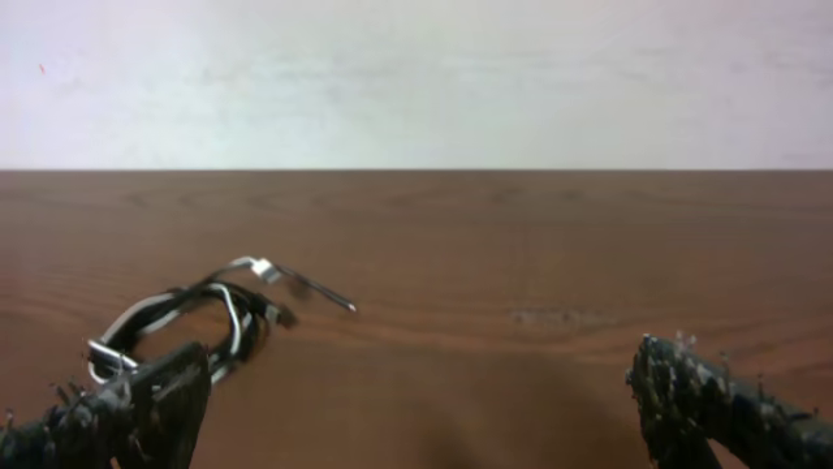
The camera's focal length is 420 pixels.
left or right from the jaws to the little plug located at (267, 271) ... left
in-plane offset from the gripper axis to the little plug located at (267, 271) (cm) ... left by 12 and down by 10
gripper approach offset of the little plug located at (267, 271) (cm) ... 23
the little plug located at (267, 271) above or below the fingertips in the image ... above
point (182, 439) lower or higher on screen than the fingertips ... lower
